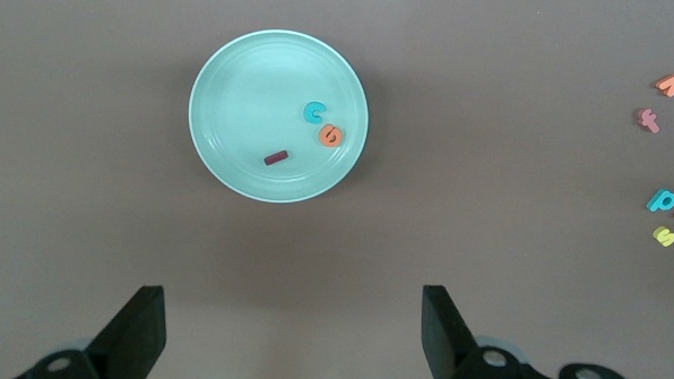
Depth-wise, along the approach, the green plate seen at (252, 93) lies in front of the fingers by thirty-four centimetres.
Centering the claw on the green plate means moving it seven centimetres to the left and seven centimetres up.
